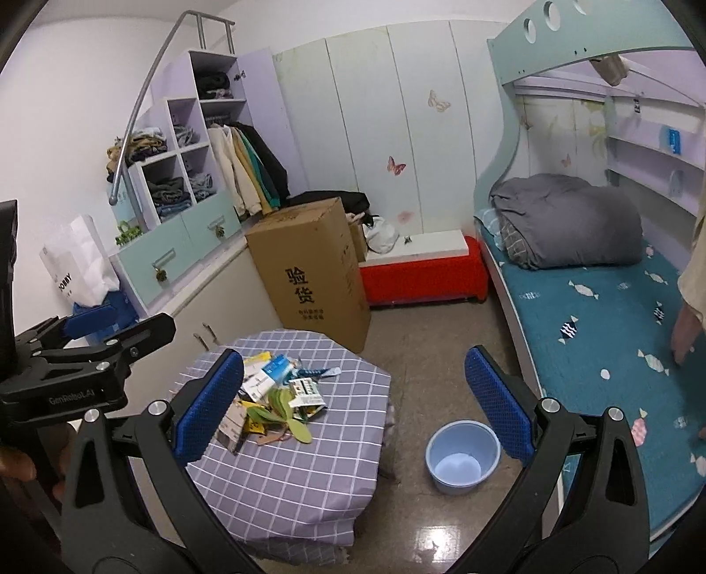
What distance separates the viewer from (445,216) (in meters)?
1.749

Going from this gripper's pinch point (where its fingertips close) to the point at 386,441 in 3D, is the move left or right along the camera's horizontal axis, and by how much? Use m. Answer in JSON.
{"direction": "right", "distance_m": 0.069}

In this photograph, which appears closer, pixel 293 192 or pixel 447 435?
pixel 447 435

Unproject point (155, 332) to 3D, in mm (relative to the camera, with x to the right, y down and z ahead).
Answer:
(-111, 33, 119)

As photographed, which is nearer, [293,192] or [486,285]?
[486,285]

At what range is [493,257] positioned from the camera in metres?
1.331

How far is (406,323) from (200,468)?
1434 mm

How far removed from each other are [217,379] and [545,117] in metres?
1.981

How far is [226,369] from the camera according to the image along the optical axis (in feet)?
0.295

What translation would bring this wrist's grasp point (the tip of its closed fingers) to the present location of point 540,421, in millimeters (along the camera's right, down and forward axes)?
(56, 10, -69)

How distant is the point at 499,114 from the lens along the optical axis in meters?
1.306

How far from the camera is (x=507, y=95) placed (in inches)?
47.52

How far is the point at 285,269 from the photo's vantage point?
1332 millimetres

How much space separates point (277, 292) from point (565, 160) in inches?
79.72

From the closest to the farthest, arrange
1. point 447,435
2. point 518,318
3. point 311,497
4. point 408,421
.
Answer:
point 311,497
point 447,435
point 518,318
point 408,421

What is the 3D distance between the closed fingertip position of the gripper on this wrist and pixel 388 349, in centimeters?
145.2

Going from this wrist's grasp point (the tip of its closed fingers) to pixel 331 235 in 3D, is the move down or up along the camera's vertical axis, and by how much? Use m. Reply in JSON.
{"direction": "up", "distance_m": 0.209}

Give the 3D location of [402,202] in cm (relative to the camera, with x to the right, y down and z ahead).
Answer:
(31.2, -47.0, 176.1)

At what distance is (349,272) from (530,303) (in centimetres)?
90.2

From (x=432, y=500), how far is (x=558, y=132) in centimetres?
211.2

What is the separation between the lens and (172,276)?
0.962 metres

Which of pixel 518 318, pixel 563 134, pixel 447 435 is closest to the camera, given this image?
pixel 447 435

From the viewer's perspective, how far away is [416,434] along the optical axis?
100.5 centimetres

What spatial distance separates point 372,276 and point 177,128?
1428 mm

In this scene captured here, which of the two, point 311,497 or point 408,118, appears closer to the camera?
point 311,497

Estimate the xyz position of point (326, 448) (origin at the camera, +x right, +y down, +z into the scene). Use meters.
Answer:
(-0.050, 0.303, 0.396)

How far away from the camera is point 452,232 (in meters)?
1.747
